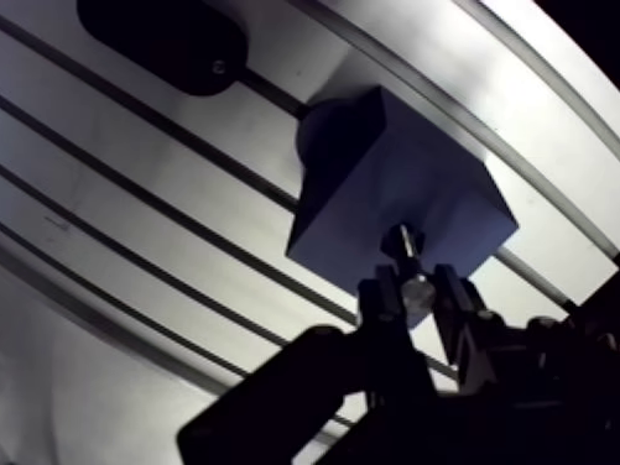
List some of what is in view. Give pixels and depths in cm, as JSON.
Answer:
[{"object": "blue block", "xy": [386, 186], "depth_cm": 18.8}]

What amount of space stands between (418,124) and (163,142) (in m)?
0.144

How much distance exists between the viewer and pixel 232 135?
10.17 inches

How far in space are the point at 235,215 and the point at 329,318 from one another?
0.097m

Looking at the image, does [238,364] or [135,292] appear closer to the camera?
[135,292]

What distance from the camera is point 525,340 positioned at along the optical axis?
11.8cm

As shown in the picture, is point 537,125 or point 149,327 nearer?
point 537,125

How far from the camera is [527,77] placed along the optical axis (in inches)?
8.74

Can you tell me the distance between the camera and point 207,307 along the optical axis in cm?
32.7

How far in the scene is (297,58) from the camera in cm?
23.2

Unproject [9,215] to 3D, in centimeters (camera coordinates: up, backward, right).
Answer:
(1.3, -30.4, -22.5)

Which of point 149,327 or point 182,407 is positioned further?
point 182,407

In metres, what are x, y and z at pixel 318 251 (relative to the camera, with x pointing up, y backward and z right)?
(-0.008, -0.208, 0.004)

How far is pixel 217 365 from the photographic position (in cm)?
36.0

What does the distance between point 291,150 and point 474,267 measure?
118 mm

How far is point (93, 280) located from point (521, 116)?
12.04 inches

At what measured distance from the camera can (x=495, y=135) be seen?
247mm

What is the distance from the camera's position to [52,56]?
244mm
